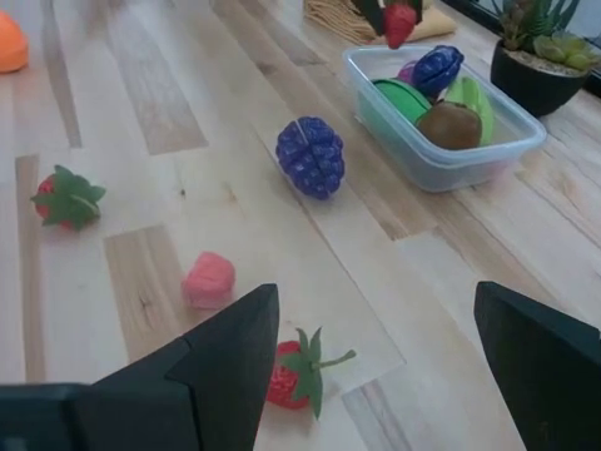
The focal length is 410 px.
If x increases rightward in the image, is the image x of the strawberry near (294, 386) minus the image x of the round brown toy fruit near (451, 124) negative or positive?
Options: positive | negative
negative
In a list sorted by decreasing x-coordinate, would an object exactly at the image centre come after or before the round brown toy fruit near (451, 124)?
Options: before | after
after
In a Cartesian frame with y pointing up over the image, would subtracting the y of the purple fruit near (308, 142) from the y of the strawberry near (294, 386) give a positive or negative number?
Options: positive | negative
negative
